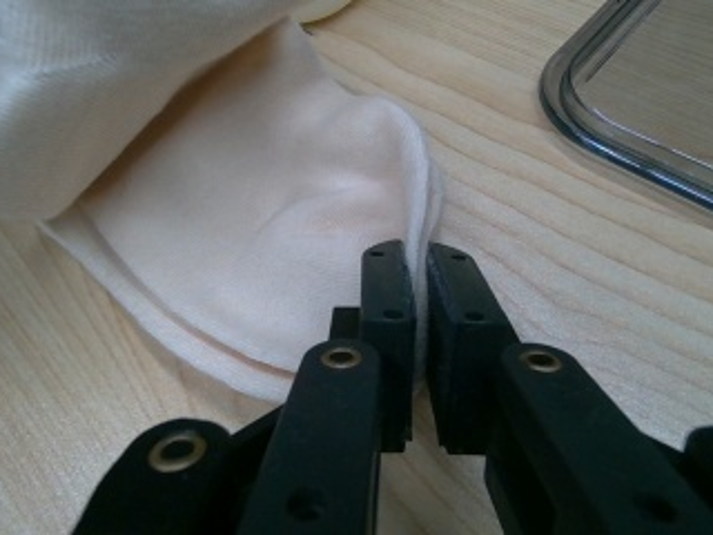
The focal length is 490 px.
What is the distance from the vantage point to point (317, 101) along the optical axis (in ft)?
0.445

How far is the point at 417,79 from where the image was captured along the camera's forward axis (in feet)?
0.521

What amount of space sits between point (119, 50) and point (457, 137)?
90 millimetres

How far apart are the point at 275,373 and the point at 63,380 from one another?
2.25 inches

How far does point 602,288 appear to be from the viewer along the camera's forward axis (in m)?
0.113

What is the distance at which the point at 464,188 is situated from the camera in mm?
133

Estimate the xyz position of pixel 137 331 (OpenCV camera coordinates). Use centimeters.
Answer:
(-5.1, 1.5, 11.3)

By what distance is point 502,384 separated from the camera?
0.065 meters

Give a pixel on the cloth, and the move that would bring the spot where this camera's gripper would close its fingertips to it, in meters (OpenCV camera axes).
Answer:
(259,201), offset (-0.037, -0.023, 0.013)

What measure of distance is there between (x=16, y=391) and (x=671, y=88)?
199mm

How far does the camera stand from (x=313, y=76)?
14.2 cm

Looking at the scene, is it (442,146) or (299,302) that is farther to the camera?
(442,146)

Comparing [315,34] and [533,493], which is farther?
[315,34]

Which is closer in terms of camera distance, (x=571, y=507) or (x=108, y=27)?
(x=571, y=507)

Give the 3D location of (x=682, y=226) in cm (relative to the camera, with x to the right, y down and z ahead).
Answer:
(8.3, -1.1, 12.0)

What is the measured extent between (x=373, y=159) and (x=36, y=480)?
0.338 feet

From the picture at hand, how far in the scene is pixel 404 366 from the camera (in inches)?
2.90

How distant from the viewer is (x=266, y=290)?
10.7 cm
